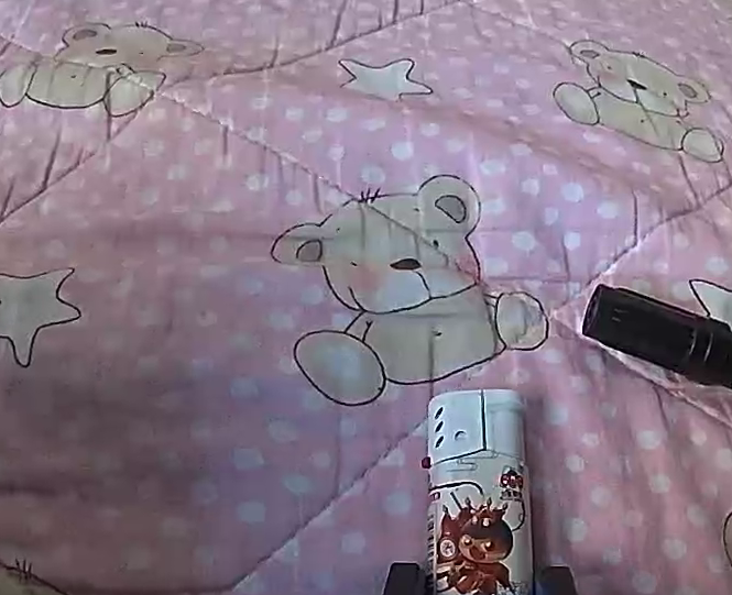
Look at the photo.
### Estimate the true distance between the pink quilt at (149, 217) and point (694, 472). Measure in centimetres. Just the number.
14.2

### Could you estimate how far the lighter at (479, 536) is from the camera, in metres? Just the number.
0.113

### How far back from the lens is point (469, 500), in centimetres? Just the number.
11.7

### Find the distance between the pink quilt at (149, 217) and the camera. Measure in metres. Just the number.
0.162

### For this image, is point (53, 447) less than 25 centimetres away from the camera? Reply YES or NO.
YES

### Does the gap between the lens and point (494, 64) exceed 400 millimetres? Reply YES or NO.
NO

